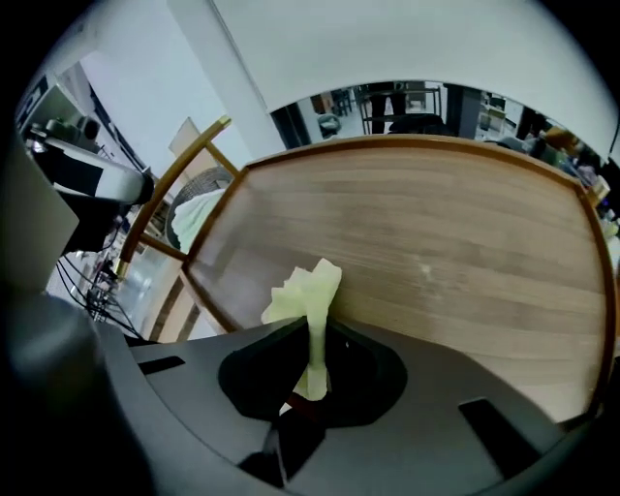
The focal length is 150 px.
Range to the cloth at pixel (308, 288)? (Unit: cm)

11.6 centimetres

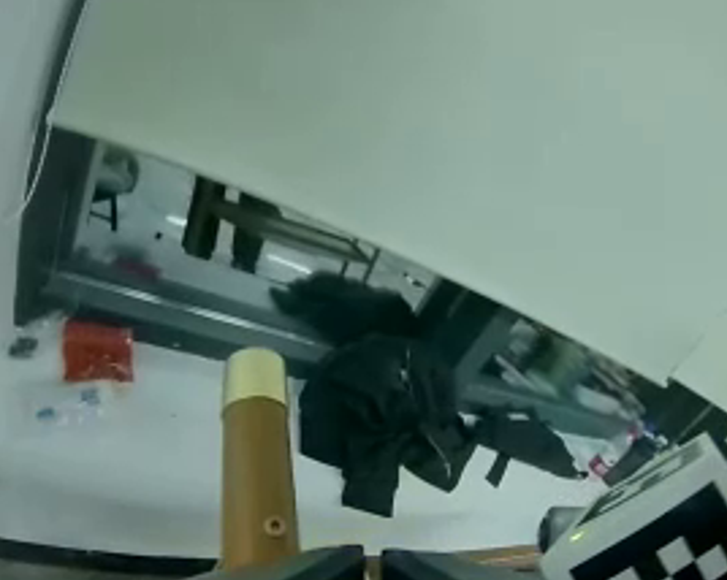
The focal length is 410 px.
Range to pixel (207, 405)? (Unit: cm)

67.0 centimetres

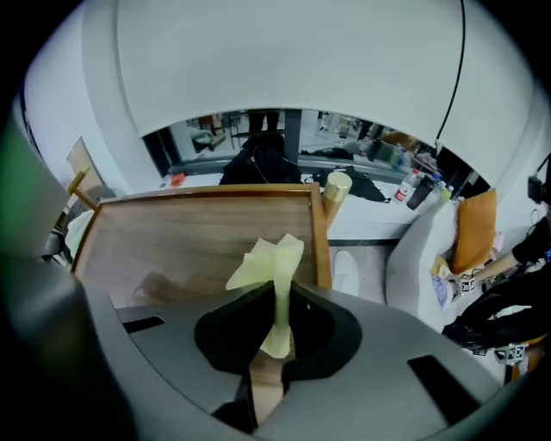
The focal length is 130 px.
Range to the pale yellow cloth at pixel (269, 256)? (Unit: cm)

12.9 centimetres

